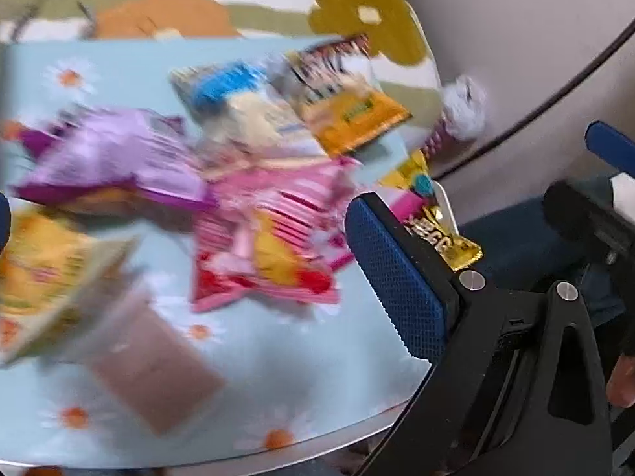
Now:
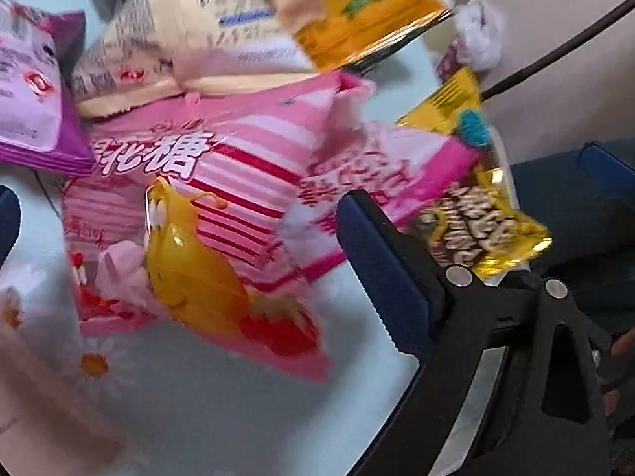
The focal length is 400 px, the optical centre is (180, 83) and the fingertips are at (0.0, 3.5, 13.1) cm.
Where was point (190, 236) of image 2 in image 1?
[273, 236]
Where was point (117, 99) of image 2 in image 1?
[222, 172]
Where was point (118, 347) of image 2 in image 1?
[214, 319]
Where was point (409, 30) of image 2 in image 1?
[384, 128]
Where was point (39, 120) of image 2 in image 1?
[191, 183]
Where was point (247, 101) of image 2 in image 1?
[292, 172]
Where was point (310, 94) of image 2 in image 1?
[325, 168]
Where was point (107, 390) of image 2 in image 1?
[208, 347]
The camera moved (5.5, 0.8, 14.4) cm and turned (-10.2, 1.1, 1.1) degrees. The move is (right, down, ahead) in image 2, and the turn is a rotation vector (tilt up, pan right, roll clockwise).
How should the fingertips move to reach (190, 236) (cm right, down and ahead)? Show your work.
Match in image 1: (273, 236)
Lens distortion: too large to triangulate
Depth by eye: about 11.0 cm
Right of the camera: about 0.3 cm
Down from the camera: about 4.5 cm
From the fingertips = (right, down, depth) - fingertips = (0.3, 4.5, 11.0) - (0.0, 3.5, 13.1) = (0.3, 1.0, -2.1) cm
If I closed now, would that point be between the fingertips? yes
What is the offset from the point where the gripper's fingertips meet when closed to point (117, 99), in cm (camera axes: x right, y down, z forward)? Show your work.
Match in image 1: (222, 172)
Lens distortion: small
Corrected for the turn = (222, 172) rotated by (10.2, -1.1, -1.1) degrees = (214, 99)
Disparity in x = 214 - 117 = 97 px
Pixels from centre = 214 - 180 = 34 px
Depth = (focal length * move right - pixels from centre * move ahead) / disparity = (400 * 5.5 - 34 * 14.4) / 97 = (2200 - 489.6) / 97 = 1710.4 / 97 = 17.6 cm
Right of the camera = (x - centre x) * depth / focal length = (117 - 180) * 17.6 / 400 = -2.8 cm
Down from the camera = (y - centre y) * depth / focal length = (99 - 83) * 17.6 / 400 = 0.7 cm
From the fingertips = (right, down, depth) - fingertips = (-2.8, 0.7, 17.6) - (0.0, 3.5, 13.1) = (-2.8, -2.8, 4.5) cm
If I closed now, would that point be between the fingertips? no
